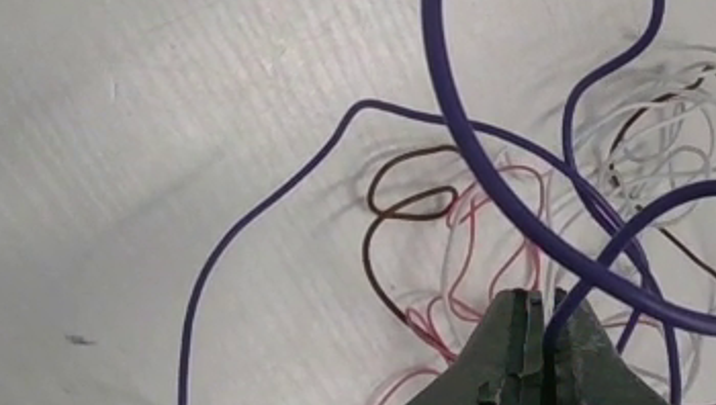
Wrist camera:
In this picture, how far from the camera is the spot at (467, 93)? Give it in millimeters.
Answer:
approximately 285 millimeters
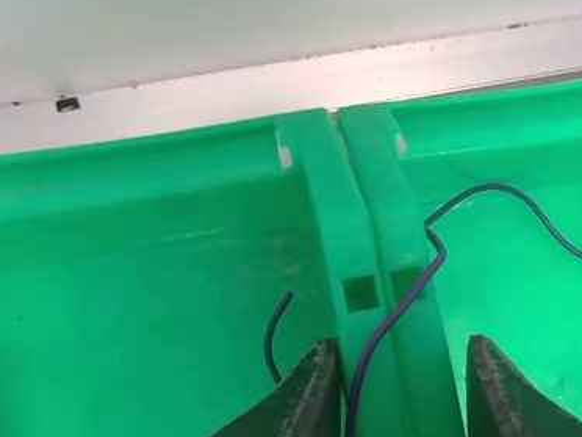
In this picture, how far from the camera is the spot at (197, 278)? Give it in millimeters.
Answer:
approximately 214 millimeters
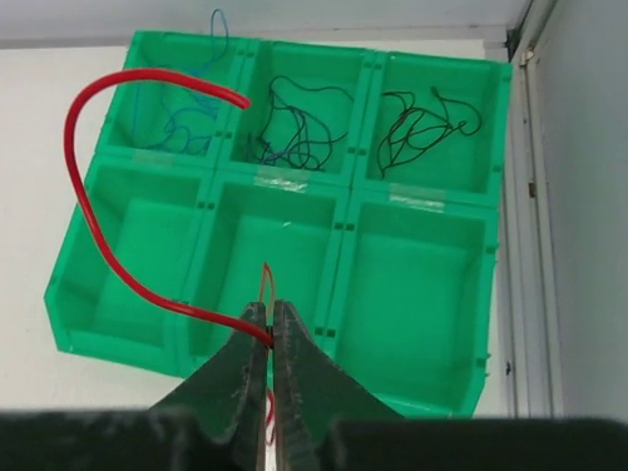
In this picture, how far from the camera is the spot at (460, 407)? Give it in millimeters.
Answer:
approximately 420 millimeters
